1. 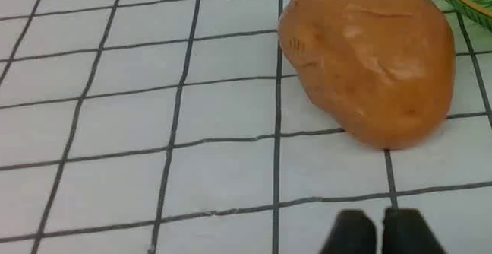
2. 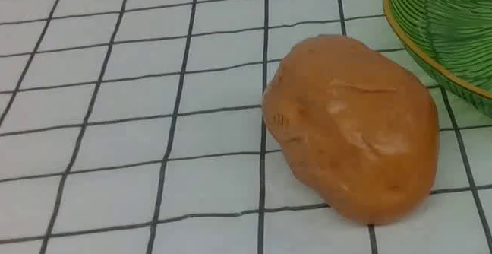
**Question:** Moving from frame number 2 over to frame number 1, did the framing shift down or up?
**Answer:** down

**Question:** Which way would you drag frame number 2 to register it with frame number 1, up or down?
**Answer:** up

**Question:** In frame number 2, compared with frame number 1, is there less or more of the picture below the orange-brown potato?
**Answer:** less

